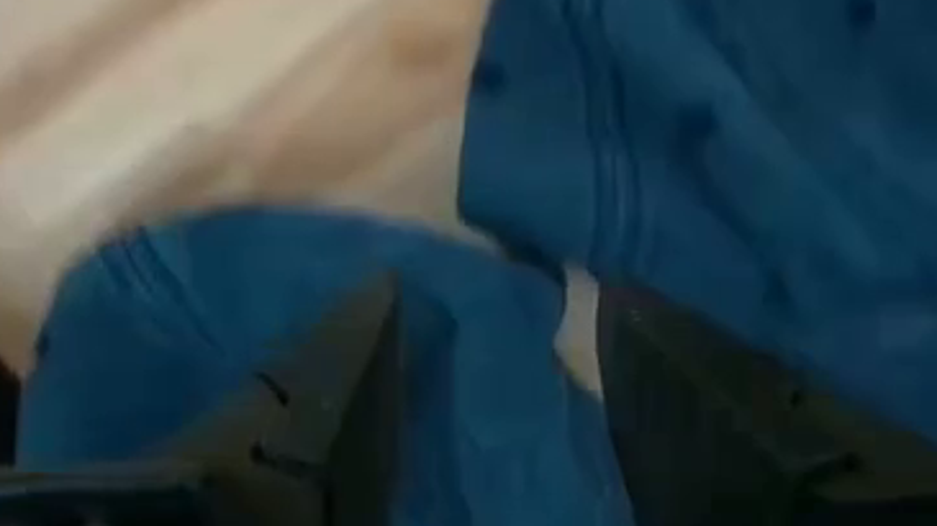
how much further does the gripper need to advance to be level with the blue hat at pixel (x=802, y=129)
The blue hat at pixel (x=802, y=129): 10.6 cm.
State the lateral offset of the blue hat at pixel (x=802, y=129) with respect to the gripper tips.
That's 8.4 cm right.
